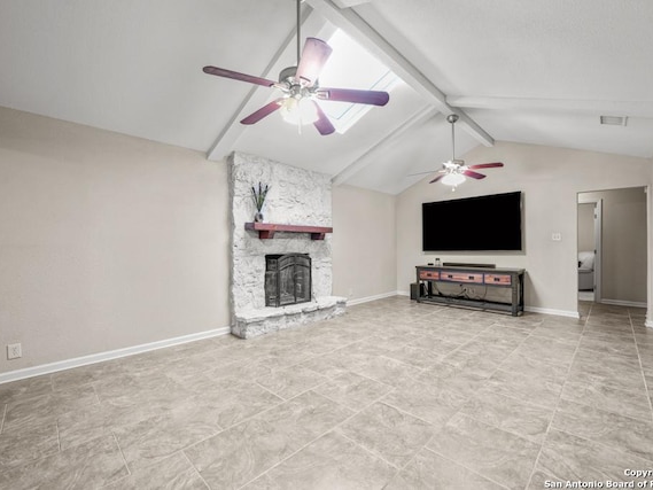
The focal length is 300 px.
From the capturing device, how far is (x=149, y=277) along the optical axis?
3.63 m

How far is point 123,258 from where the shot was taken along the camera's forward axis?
345 centimetres

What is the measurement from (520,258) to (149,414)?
234 inches

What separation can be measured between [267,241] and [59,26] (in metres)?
3.05

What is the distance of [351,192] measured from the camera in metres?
6.26

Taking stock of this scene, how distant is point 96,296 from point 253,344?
69.3 inches

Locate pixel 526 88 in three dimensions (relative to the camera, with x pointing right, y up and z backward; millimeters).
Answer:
(2086, 1631, -3104)

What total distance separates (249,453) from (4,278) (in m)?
2.85

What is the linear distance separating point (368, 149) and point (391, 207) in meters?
2.33

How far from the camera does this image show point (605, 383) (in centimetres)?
255

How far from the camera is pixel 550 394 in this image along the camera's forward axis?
2.39m

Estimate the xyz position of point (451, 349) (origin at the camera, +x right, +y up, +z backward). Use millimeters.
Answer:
(1450, -1211, -3462)

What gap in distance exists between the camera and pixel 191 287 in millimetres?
3979

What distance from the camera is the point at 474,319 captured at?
4822mm

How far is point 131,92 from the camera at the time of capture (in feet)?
9.81

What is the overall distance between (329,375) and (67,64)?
3547 mm

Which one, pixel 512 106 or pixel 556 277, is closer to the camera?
pixel 512 106

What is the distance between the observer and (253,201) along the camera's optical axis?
4.50 meters

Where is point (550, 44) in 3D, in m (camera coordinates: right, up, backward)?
(1.70, 1.53, -2.26)

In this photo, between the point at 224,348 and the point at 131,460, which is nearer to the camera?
the point at 131,460

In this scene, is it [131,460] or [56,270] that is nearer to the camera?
[131,460]

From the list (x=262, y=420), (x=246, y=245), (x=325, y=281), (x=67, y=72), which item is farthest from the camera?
(x=325, y=281)

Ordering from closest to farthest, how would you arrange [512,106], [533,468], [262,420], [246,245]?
[533,468] → [262,420] → [512,106] → [246,245]
